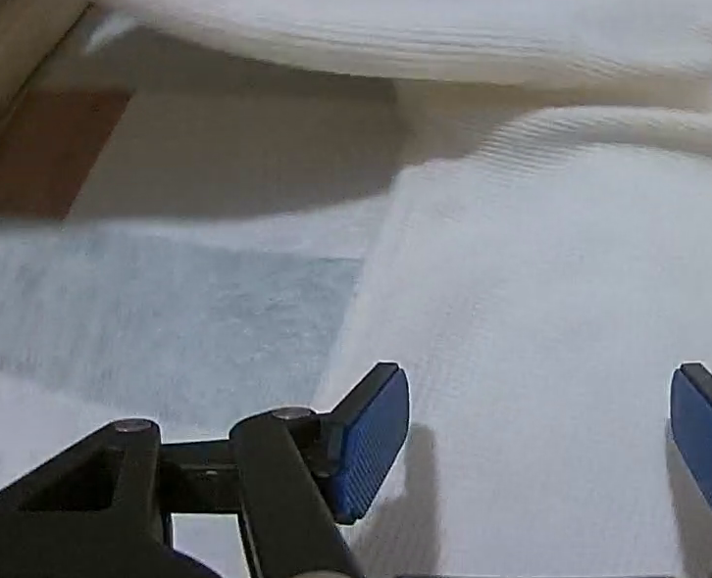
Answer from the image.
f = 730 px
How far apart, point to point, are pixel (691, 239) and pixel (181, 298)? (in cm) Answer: Roughly 15.9 cm
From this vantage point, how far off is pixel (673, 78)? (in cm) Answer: Roughly 21.7 cm
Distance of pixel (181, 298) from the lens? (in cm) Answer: Roughly 23.2 cm
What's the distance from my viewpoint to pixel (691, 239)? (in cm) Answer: Roughly 19.9 cm
